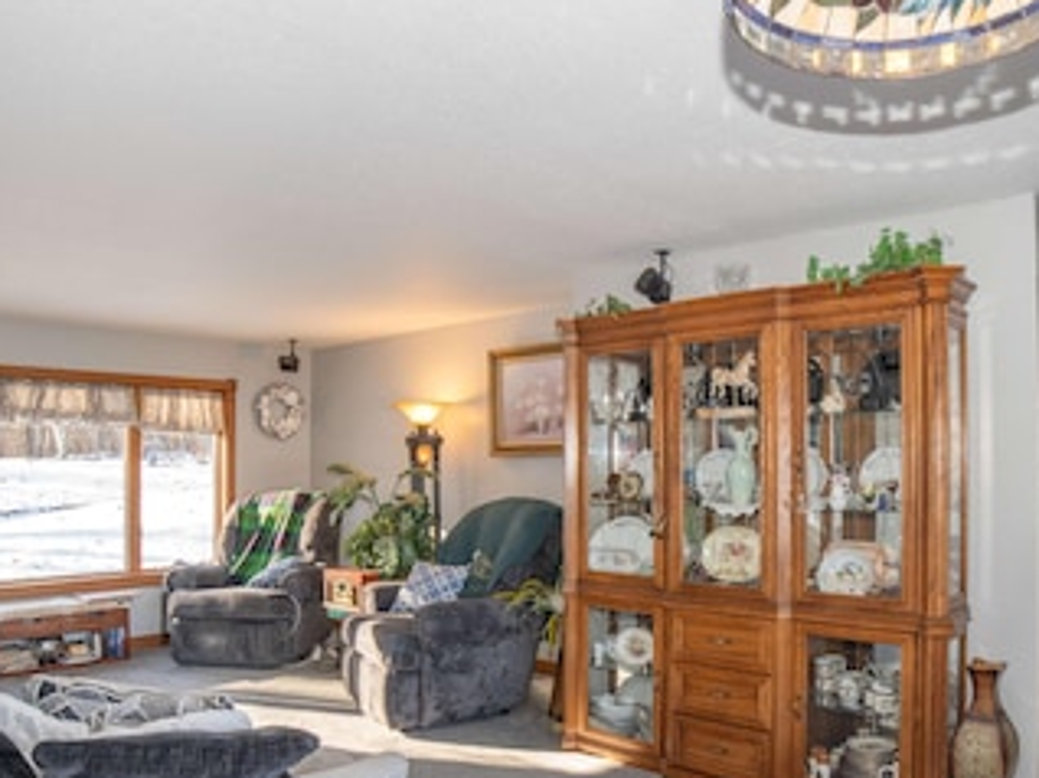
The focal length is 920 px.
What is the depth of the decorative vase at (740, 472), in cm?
374.8
